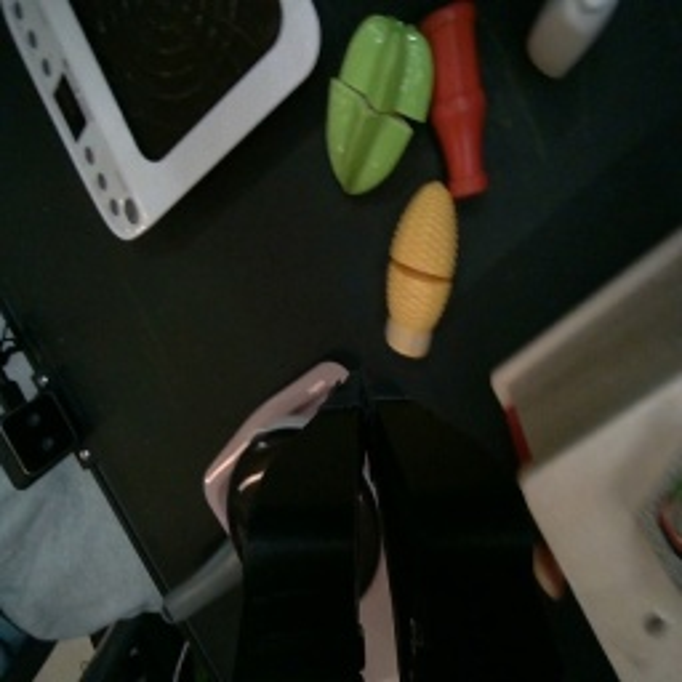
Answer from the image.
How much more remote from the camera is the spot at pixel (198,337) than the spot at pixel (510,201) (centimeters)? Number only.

6.5

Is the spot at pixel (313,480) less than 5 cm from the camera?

no

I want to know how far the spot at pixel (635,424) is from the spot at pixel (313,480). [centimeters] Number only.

14.5

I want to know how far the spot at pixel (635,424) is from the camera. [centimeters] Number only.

16.3

